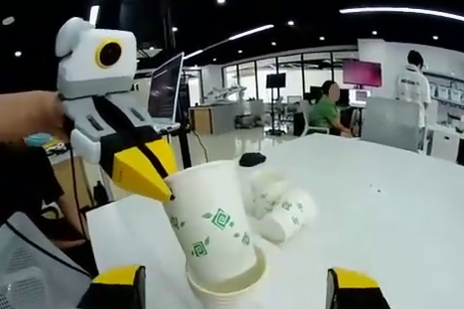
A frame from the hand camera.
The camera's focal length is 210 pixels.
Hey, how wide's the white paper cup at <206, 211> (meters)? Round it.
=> Roughly 0.05 m.
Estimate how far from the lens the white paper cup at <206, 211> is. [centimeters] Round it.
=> Roughly 14 cm.
